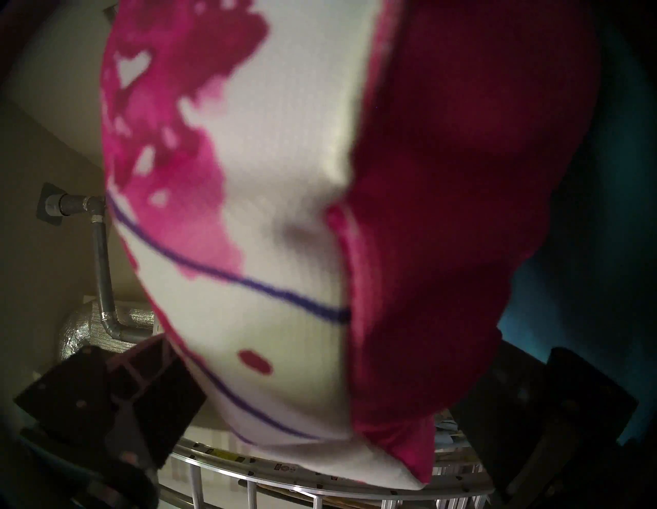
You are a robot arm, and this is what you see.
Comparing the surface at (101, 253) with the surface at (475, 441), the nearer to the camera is the surface at (475, 441).
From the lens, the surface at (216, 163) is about 35 mm away.
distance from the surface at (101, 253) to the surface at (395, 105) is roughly 2022 mm
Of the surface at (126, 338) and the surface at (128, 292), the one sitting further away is the surface at (128, 292).
